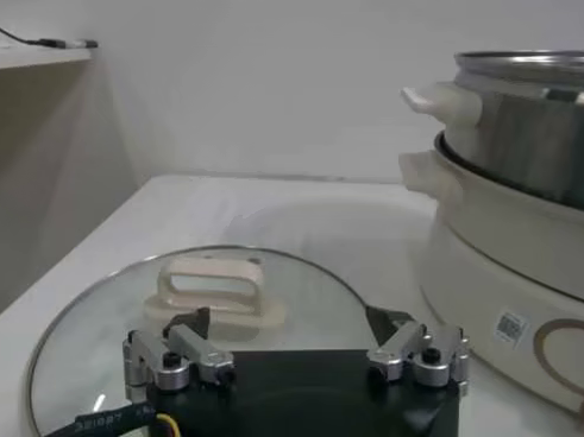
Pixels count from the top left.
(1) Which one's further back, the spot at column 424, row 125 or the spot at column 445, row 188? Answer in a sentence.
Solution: Of the spot at column 424, row 125 and the spot at column 445, row 188, the more distant from the viewpoint is the spot at column 424, row 125.
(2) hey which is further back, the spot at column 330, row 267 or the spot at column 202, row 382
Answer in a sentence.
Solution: Of the spot at column 330, row 267 and the spot at column 202, row 382, the more distant from the viewpoint is the spot at column 330, row 267.
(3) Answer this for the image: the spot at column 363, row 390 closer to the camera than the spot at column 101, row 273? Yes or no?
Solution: Yes.
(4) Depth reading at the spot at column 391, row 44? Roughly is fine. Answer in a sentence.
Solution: As far as I can tell, the spot at column 391, row 44 is 588 mm from the camera.
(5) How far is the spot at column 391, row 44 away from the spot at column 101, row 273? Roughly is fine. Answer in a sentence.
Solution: The 3D distance between the spot at column 391, row 44 and the spot at column 101, row 273 comes to 507 mm.
